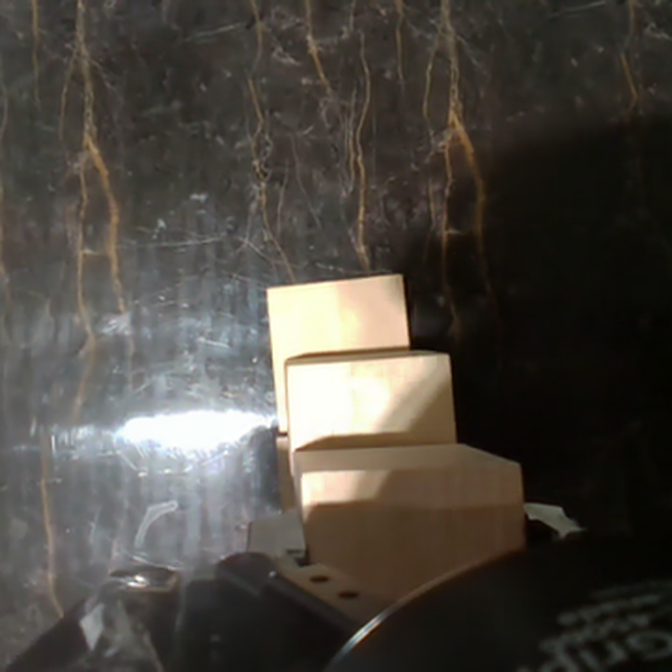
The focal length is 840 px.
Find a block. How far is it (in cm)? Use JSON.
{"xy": [411, 506], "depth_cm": 17.3}
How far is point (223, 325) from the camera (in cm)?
34.0
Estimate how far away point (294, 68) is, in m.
0.34
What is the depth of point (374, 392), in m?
0.24
